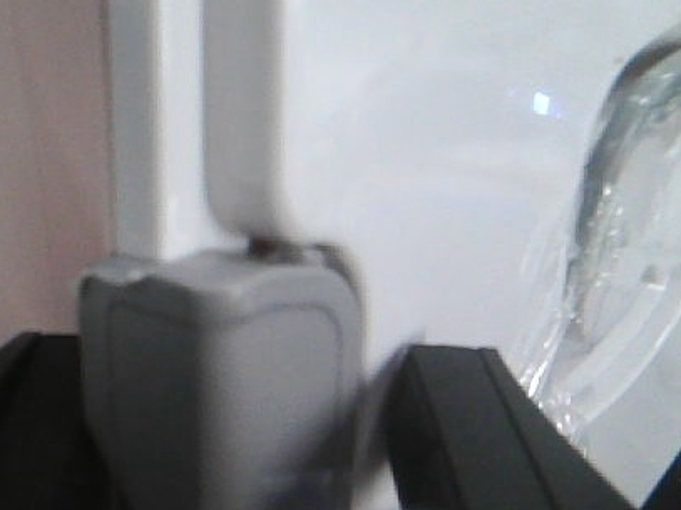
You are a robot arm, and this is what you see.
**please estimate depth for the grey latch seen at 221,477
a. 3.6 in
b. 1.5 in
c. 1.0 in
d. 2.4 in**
a

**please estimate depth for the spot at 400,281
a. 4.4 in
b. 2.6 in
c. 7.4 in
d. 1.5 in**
a

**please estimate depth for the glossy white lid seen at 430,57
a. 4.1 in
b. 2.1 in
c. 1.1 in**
a

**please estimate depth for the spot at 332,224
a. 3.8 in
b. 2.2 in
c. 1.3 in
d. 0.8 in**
a

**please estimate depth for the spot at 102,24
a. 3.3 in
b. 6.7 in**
a

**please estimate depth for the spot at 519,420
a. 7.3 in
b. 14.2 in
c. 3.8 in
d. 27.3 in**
c

